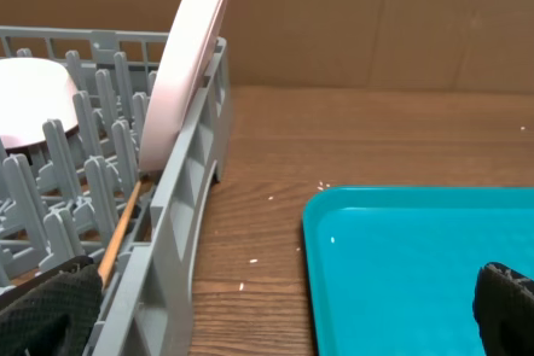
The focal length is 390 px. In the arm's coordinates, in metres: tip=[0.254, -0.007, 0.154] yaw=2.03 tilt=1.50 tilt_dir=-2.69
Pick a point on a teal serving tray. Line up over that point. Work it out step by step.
Teal serving tray: at (402, 241)
Where the gripper would land: below the picture
Error right in the picture ≈ 0.109 m
Error up in the picture ≈ 0.182 m
Picture right, in the arm's axes = (cos(yaw), sin(yaw)) = (cos(2.03), sin(2.03)) = (-0.443, 0.896)
Picture up, in the arm's axes = (-sin(yaw), cos(yaw)) = (-0.896, -0.443)
Move = error right × picture right + error up × picture up = 0.109 × (-0.443, 0.896) + 0.182 × (-0.896, -0.443) = (-0.211, 0.017) m
Target = tip + move = (0.254, -0.007) + (-0.211, 0.017) = (0.043, 0.010) m
Distance to move = √((-0.211)² + 0.017²) = 0.212 m
Lined up to begin with (within 0.02 m)? 0.212 ≥ 0.02, so no
